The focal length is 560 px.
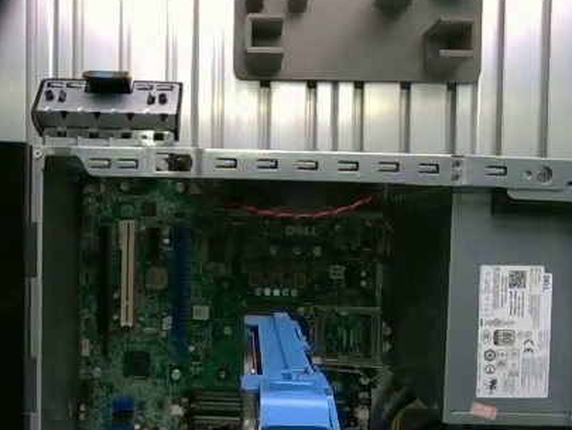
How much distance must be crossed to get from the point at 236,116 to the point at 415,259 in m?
0.194

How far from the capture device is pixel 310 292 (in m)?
0.463

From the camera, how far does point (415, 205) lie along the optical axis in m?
0.397

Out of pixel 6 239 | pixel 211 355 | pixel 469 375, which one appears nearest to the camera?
pixel 6 239

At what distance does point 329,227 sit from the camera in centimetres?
46.4

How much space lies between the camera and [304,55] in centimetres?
47.7

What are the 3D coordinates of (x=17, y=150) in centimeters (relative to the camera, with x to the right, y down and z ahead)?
(-14.6, -3.5, 29.5)

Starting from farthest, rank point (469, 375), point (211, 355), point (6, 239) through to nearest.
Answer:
point (211, 355), point (469, 375), point (6, 239)

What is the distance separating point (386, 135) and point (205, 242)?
17.8 cm

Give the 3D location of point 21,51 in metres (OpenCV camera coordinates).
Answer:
(-0.224, -0.139, 0.465)

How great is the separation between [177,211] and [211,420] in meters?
0.176

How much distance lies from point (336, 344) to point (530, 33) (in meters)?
0.311

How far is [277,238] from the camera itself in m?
0.463

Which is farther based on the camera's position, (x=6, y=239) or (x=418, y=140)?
(x=418, y=140)

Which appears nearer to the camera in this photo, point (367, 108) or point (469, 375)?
point (469, 375)

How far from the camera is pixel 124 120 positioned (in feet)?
1.120

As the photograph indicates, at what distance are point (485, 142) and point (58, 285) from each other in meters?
0.363

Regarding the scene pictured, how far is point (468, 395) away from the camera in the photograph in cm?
32.7

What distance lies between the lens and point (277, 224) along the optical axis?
0.462m

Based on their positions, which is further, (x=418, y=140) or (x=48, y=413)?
(x=418, y=140)

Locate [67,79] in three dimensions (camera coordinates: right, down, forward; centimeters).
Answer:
(-13.9, -8.5, 34.9)

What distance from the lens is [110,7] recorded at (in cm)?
47.1

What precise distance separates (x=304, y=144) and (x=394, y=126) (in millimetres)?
78
